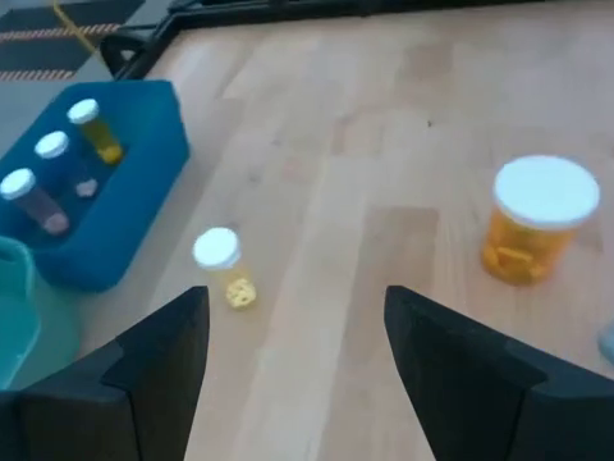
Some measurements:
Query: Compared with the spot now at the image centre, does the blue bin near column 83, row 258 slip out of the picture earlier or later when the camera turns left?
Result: later
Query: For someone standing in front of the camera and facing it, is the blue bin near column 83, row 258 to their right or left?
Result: right
